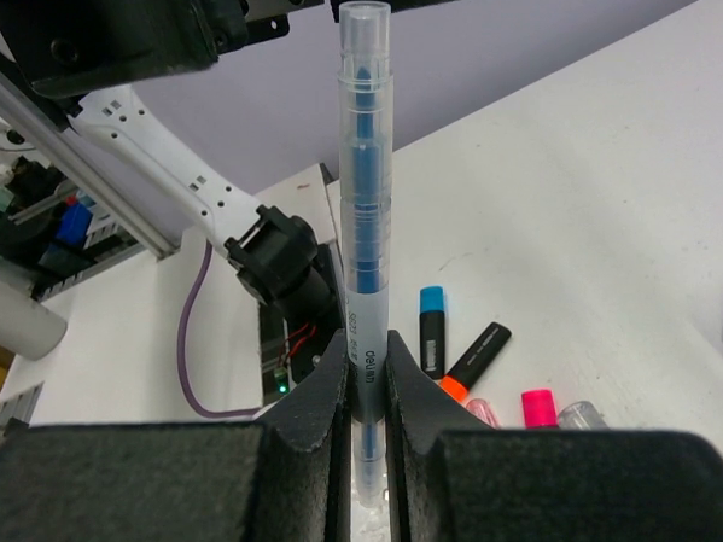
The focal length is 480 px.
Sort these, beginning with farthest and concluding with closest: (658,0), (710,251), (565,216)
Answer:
(658,0) > (565,216) > (710,251)

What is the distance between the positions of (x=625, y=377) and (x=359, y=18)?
40.9 cm

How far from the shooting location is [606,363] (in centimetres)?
40.4

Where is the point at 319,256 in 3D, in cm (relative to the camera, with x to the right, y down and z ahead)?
(-5.6, -1.9, 63.2)

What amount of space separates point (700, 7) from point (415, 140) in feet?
1.430

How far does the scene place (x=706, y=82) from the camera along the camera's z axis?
55.2 cm

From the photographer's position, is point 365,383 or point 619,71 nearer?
point 365,383

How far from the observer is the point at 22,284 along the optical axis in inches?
76.36

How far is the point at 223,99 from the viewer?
68.6cm

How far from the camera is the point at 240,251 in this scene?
1.542 ft

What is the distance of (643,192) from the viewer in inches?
19.48

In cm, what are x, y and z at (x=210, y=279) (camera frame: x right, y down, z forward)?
(-22.7, 1.3, 72.0)

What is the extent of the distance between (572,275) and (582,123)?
0.244 meters

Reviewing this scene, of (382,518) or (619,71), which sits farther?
(619,71)

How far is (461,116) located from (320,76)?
9.42 inches

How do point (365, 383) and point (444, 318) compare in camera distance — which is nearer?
point (365, 383)

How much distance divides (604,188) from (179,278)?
2.026 ft

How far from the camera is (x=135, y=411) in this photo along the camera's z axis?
61.4cm

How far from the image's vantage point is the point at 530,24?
26.93 inches

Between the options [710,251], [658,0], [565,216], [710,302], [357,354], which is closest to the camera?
[357,354]

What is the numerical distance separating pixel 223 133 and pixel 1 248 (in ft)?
4.753

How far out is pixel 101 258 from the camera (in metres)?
1.141

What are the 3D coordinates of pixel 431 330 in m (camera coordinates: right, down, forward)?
(0.071, 0.060, 0.484)
